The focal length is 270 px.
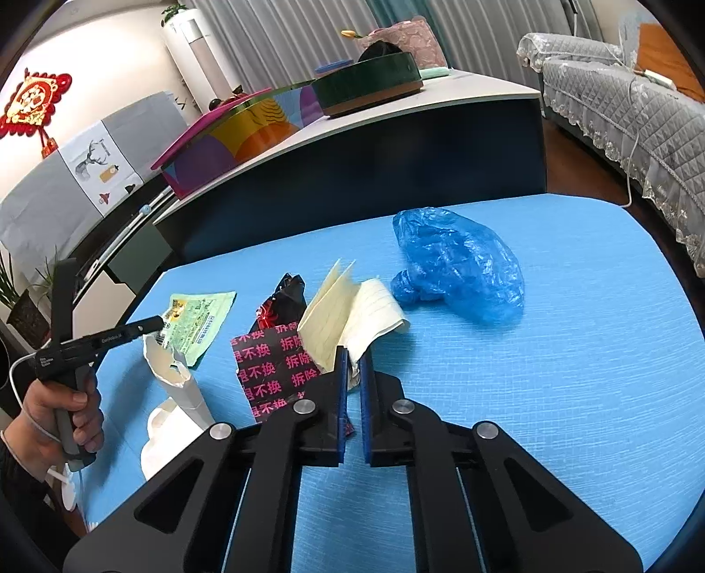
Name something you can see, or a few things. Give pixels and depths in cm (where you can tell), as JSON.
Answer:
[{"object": "green packet", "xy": [198, 318], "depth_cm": 26.9}, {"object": "folded cream lined paper", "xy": [339, 303], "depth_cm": 15.7}, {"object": "torn white carton", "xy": [176, 383], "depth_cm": 11.4}, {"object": "grey quilted sofa", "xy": [617, 88]}, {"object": "green round tin", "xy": [370, 88], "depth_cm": 24.6}, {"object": "crumpled blue plastic bag", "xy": [458, 264], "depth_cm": 15.5}]

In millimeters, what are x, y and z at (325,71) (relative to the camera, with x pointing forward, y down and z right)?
(582, -620, -76)

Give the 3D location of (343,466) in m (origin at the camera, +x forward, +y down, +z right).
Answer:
(0.117, 0.091, -0.004)

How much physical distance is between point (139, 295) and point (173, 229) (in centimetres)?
94.0

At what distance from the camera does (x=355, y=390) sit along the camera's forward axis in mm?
150

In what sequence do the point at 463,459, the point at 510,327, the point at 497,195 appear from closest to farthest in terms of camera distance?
1. the point at 463,459
2. the point at 510,327
3. the point at 497,195

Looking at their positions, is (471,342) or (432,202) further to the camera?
(432,202)

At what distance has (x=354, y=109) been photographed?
0.27 m

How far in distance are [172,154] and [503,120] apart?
42.8 centimetres

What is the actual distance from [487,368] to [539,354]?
0.03 meters

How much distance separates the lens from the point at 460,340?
0.472 feet

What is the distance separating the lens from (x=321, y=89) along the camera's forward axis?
0.27 meters

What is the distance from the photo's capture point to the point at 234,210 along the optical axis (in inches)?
12.63

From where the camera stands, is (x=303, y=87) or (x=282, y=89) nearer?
(x=282, y=89)

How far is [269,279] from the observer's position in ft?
0.87

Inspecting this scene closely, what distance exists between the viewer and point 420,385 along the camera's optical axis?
0.14 m

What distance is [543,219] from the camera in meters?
0.18
